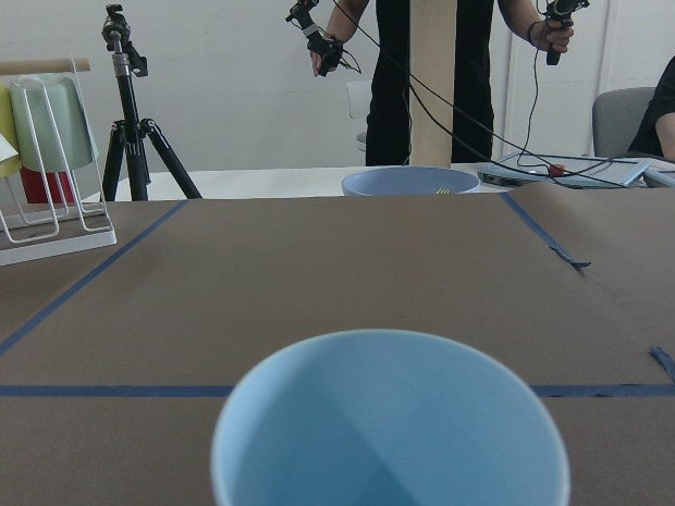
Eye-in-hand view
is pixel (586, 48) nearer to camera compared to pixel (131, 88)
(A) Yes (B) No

B

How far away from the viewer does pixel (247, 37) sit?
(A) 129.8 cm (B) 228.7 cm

B

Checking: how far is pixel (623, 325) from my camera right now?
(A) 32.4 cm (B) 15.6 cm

A

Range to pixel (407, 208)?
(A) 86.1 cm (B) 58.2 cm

B

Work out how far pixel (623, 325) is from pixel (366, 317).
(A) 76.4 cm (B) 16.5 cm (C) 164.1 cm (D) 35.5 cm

B

